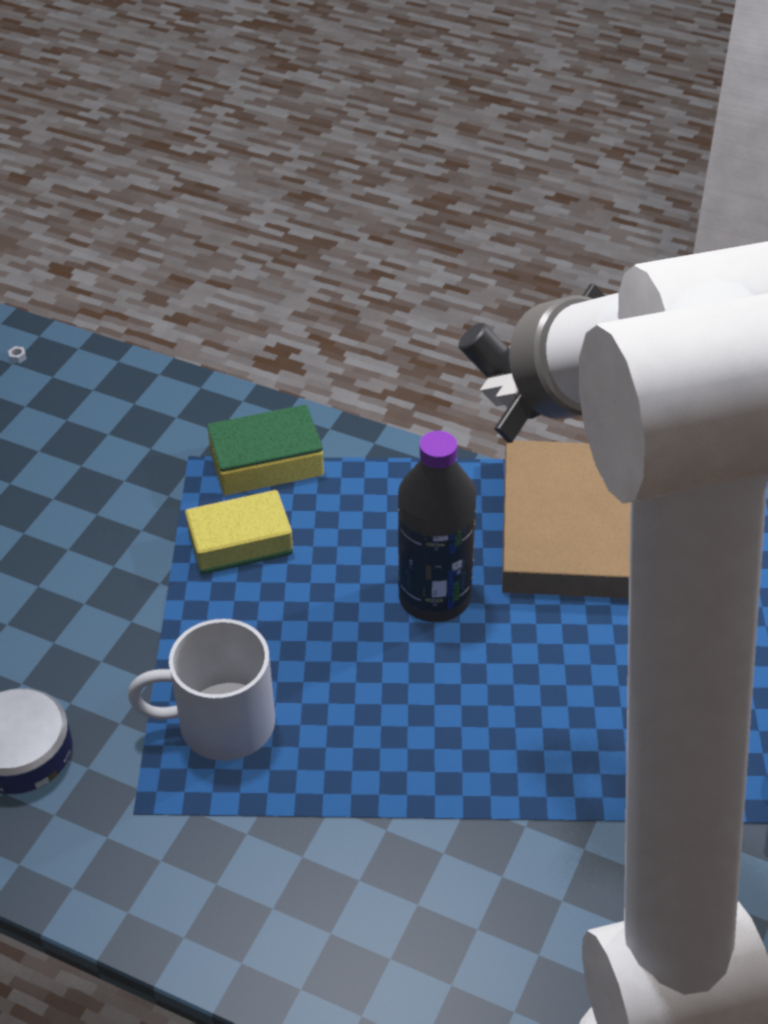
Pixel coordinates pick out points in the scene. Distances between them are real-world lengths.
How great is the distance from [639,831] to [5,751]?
22.27 inches

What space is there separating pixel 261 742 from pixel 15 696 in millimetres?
204

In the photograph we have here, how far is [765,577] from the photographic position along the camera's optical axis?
138.2cm

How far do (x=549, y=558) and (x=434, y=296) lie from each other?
1547mm

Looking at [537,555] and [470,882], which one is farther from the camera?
[537,555]

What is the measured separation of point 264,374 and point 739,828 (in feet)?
6.30

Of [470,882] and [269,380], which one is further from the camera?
[269,380]

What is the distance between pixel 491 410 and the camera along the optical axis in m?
2.63

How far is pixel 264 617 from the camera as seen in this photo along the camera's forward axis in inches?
53.35

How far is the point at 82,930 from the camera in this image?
3.773 ft

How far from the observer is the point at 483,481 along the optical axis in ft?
4.82

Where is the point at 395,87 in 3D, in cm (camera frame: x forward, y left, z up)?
(334.0, -2.5, 91.8)

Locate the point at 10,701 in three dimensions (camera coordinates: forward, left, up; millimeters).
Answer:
(1253, 303, -154)

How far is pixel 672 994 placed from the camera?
0.91 metres

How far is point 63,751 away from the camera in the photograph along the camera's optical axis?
1.24 meters

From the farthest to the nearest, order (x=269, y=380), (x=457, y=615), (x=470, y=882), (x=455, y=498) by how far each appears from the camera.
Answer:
(x=269, y=380) > (x=457, y=615) > (x=455, y=498) > (x=470, y=882)

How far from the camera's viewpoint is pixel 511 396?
3.349 feet

